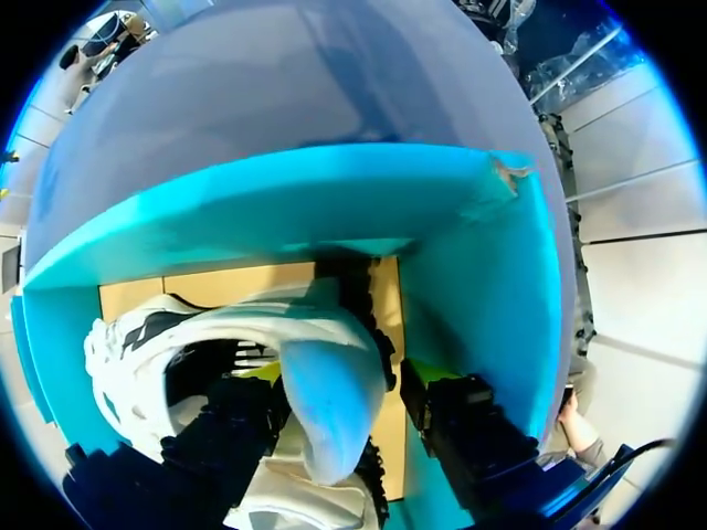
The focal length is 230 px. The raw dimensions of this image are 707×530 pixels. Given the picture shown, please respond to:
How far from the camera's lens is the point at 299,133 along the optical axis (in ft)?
0.588

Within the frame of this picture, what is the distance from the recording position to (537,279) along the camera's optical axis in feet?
0.138

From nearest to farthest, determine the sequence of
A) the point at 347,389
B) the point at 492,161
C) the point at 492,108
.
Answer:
the point at 492,161, the point at 347,389, the point at 492,108

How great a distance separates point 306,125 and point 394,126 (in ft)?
0.264

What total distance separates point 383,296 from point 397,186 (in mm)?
132

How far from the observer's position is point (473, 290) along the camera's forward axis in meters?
0.074

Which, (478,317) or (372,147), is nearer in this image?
(372,147)

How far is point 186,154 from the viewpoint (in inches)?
6.91

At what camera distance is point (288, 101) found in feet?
0.588

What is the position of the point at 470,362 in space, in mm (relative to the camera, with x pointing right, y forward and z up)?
(46, 78, -36)

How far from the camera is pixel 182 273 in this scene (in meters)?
0.156

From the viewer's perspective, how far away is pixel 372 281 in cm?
17.4

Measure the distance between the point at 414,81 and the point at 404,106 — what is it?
47 millimetres

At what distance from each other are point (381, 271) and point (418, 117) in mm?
153

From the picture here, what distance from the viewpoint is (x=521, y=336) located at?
0.160 ft

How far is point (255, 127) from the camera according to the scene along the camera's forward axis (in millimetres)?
178

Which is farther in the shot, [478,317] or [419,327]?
[419,327]

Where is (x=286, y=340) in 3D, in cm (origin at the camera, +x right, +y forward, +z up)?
(-2.4, 8.1, -2.6)

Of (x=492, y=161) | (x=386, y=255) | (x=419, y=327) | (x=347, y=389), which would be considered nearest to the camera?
(x=492, y=161)

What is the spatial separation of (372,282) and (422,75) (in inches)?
9.27

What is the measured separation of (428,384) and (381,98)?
0.236 metres

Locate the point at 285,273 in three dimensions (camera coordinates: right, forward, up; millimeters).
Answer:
(-50, 172, -2)

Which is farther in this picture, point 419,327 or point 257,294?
point 257,294
